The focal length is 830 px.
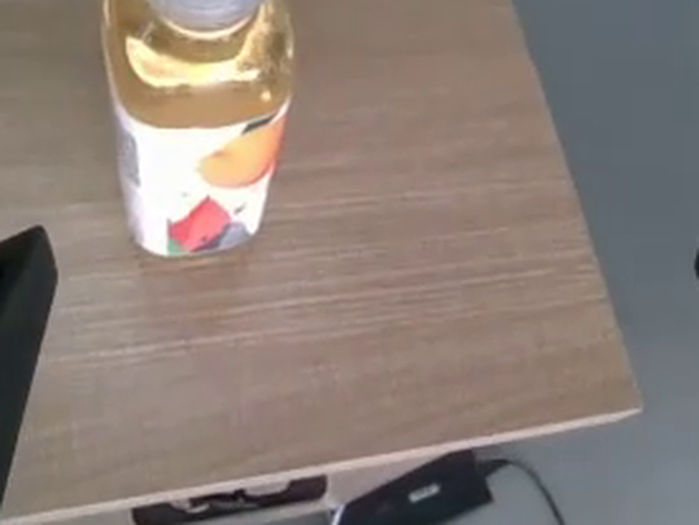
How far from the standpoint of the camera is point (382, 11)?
459mm

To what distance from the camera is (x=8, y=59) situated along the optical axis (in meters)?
0.383

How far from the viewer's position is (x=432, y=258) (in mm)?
409

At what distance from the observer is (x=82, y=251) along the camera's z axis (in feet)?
1.165

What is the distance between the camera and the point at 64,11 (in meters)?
0.401

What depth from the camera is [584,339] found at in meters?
0.416

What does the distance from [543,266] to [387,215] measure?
0.085m

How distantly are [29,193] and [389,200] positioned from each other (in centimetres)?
17.1

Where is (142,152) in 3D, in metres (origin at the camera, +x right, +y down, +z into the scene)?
(-0.072, -0.038, 0.284)

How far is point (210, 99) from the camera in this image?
0.263 meters

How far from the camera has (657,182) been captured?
1.298m

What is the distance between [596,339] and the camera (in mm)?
417

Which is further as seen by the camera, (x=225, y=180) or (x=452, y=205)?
(x=452, y=205)

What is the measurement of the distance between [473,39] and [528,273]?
0.466 feet

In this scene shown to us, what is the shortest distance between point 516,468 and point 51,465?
0.876 m

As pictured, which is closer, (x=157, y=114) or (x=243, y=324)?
(x=157, y=114)

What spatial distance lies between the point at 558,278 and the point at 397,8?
173mm

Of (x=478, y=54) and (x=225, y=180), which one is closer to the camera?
(x=225, y=180)

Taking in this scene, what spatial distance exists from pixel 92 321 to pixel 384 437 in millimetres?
137

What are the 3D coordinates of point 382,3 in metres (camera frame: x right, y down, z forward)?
(0.018, -0.143, 0.460)

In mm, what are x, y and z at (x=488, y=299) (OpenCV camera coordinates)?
(68, 18, 410)
